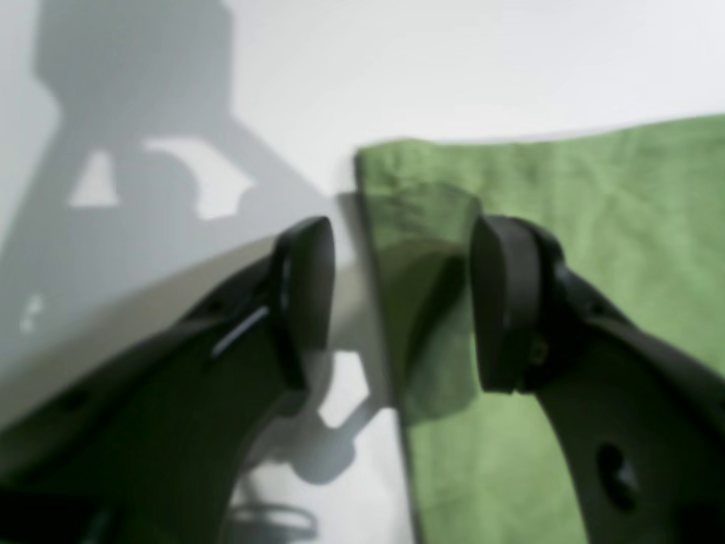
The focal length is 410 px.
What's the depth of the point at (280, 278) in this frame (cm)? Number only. 8.6
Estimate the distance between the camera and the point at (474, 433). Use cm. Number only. 14.7
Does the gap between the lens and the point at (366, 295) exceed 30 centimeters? No.
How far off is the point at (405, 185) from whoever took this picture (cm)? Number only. 13.3
